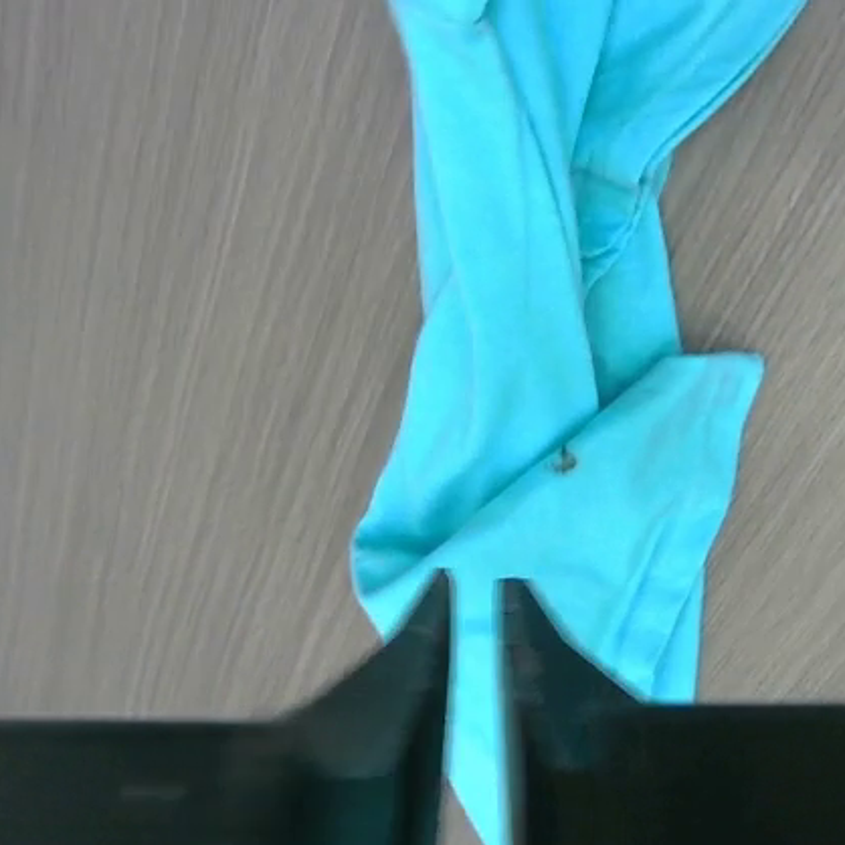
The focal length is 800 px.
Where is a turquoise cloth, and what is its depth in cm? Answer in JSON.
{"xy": [567, 449], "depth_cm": 29.2}
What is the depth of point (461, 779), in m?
0.37
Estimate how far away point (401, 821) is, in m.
0.07
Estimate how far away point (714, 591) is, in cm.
31.2
